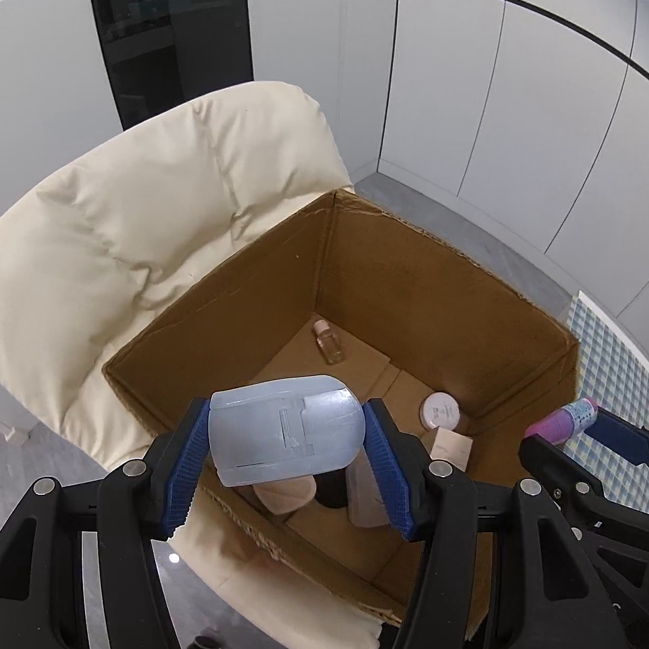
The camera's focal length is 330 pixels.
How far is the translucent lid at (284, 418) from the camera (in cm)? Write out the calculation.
True size: about 3.7 cm
Endpoints: (278, 379), (294, 477)
Size in the image = sqrt((294 - 278)^2 + (477 - 379)^2) = 99 px
Distance from the camera = focal length * true size / size in the image = 330 * 3.7 / 99 = 12.3 cm
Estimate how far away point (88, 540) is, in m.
0.629
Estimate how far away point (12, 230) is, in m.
0.208
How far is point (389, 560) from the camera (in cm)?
29.7
